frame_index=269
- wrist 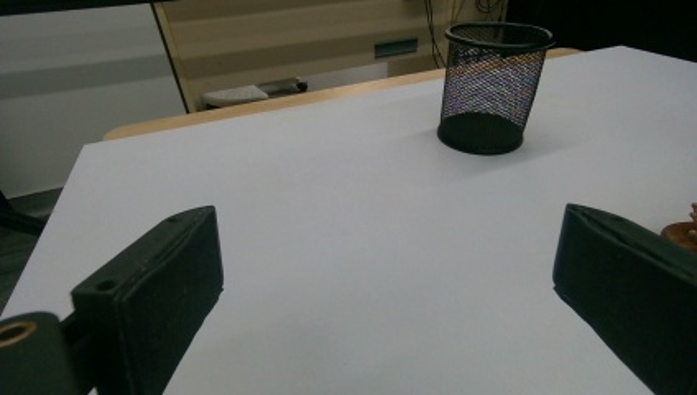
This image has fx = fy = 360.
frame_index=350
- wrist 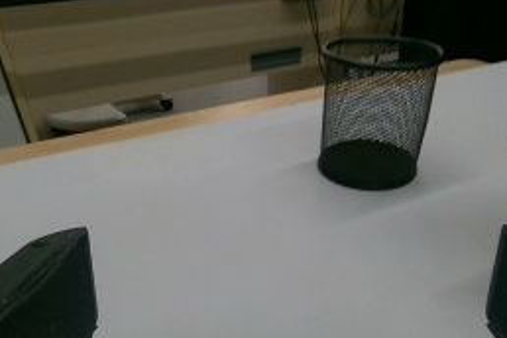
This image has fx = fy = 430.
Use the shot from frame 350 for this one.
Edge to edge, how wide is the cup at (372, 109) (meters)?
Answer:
approx. 0.079 meters
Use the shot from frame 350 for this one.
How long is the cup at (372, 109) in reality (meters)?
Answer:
approx. 0.124 meters
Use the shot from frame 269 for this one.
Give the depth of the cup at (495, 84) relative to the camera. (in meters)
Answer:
approx. 0.296 meters
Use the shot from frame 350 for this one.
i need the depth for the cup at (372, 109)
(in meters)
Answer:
approx. 0.303 meters
